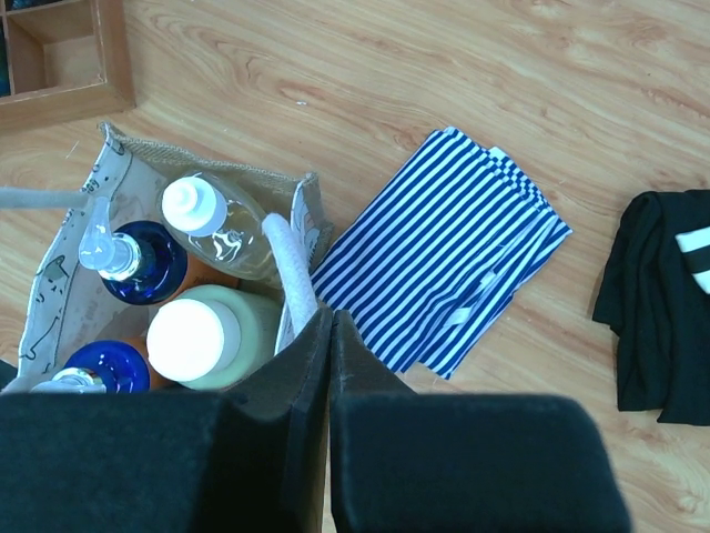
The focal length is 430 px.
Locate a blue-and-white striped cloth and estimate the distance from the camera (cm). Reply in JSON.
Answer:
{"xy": [444, 261], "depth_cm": 38.7}

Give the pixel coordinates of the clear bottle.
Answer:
[223,233]

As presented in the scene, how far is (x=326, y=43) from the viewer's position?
0.435 m

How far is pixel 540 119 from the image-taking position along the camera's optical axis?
416 mm

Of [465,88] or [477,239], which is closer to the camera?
[477,239]

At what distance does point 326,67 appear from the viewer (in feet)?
1.416

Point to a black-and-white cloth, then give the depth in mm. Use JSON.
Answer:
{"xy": [665, 301], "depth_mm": 354}

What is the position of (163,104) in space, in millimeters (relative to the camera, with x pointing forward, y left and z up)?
(434, 191, 161)

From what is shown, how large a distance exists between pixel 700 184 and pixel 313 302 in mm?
434

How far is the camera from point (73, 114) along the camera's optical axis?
1.398 ft

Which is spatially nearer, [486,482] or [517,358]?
[486,482]

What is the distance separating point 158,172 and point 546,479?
312 millimetres

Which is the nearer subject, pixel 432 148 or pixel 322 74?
pixel 432 148

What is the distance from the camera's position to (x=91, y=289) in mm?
301

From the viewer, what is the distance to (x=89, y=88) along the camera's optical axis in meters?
0.388

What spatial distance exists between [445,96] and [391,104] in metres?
0.054

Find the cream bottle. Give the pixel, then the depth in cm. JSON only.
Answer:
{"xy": [205, 339], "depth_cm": 24.7}

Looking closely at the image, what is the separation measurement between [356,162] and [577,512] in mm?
407

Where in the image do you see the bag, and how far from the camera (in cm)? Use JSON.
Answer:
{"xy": [67, 283], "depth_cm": 27.9}

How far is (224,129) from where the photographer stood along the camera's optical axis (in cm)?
42.8

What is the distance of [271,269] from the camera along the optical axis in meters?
0.271

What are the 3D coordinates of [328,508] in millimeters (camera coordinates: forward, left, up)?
(69, 4, -40)
